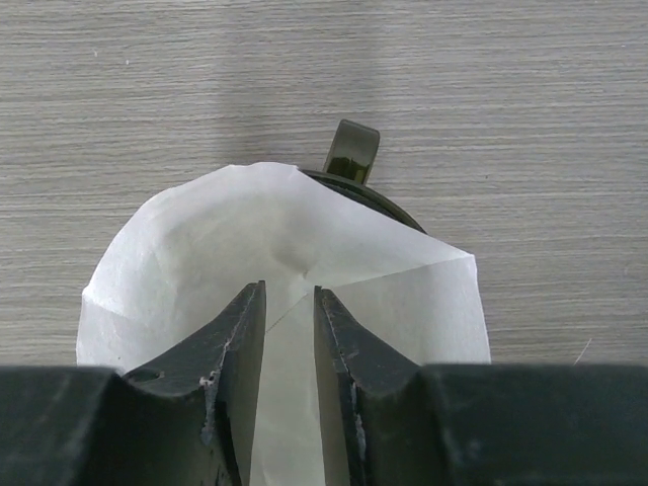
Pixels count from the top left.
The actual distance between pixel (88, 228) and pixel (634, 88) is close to 37.8 cm.
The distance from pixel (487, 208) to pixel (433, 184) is 4.1 cm.
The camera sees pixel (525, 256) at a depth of 31.4 cm.
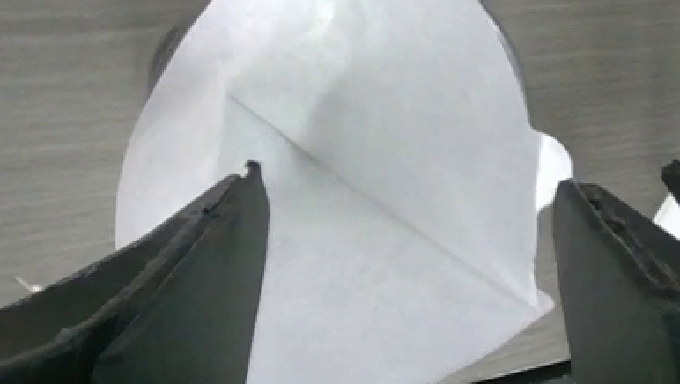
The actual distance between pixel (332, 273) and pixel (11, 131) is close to 24.9 cm.
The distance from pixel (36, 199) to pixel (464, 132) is 26.7 cm.
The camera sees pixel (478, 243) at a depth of 18.6 cm.
